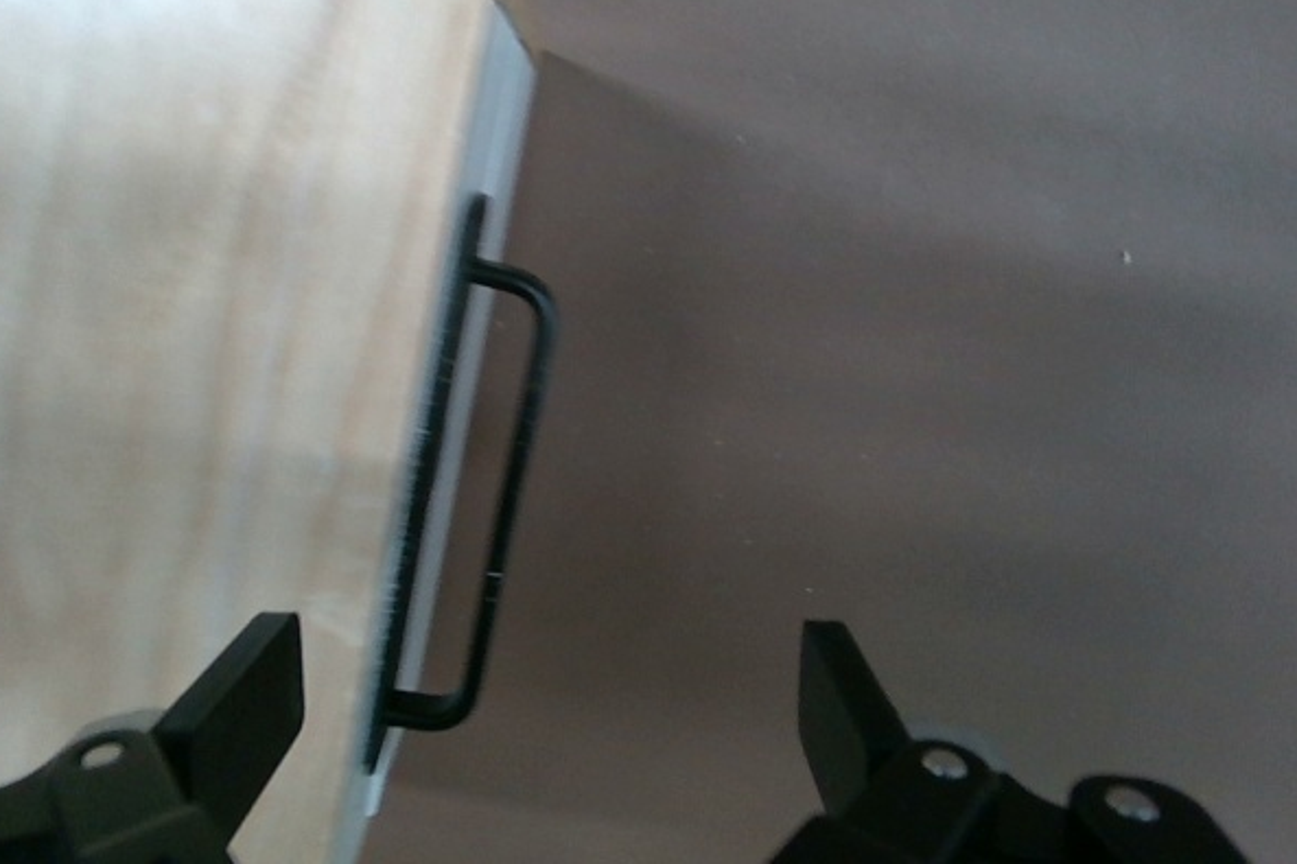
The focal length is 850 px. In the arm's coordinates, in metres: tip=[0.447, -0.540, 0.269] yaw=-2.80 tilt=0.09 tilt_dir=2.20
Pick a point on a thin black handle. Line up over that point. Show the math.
Thin black handle: at (431, 711)
Where the gripper would land: (571, 373)
Error right in the image ≈ -0.048 m
Error up in the image ≈ -0.083 m
Image right, in the arm's axes = (cos(yaw), sin(yaw)) = (cos(-2.80), sin(-2.80)) = (-0.942, -0.335)
Image up, in the arm's axes = (-sin(yaw), cos(yaw)) = (0.335, -0.942)
Move = error right × image right + error up × image up = -0.048 × (-0.942, -0.335) + (-0.083) × (0.335, -0.942) = (0.017, 0.094) m
Goal = tip + move = (0.447, -0.540) + (0.017, 0.094) = (0.464, -0.446) m
Distance to move = √(0.017² + 0.094²) = 0.096 m
Lined up to begin with (within 0.02 m)? 0.096 ≥ 0.02, so no
